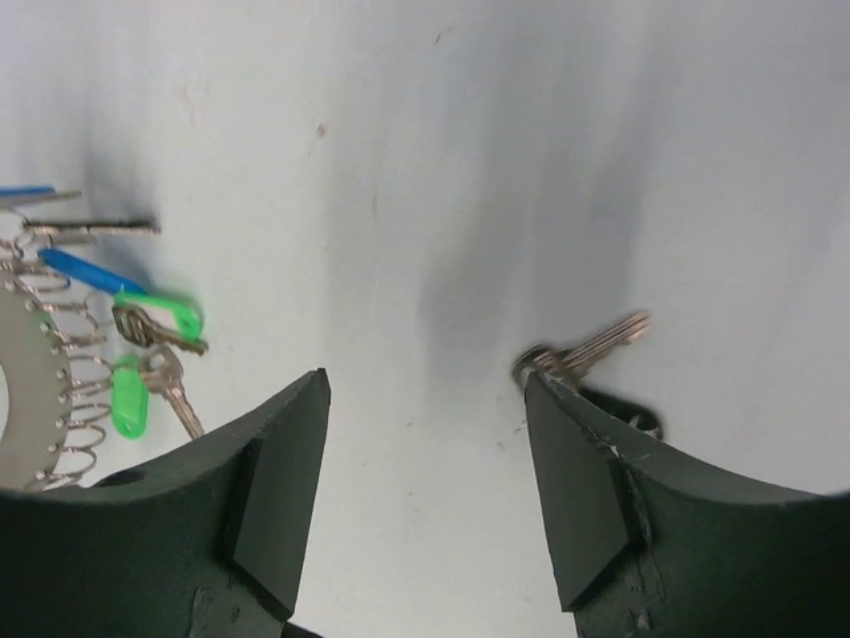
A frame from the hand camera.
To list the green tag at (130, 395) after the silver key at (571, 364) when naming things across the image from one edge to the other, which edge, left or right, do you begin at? right
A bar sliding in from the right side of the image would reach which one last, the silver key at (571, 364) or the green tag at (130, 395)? the green tag
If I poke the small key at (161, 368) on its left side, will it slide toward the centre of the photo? yes
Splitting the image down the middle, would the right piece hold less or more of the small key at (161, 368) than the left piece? less
